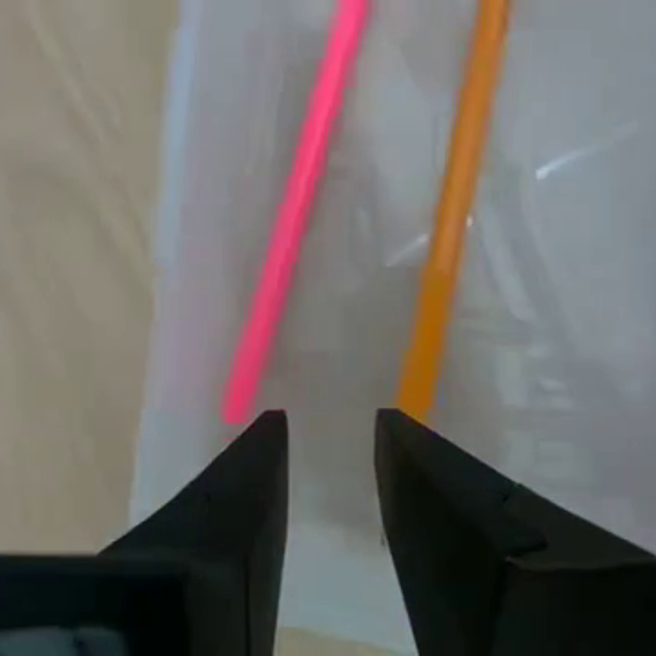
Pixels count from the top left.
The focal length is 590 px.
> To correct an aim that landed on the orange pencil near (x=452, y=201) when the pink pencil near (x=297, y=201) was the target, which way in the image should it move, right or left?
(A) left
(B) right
A
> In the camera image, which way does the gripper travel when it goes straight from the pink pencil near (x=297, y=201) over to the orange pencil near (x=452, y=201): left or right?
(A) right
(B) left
A
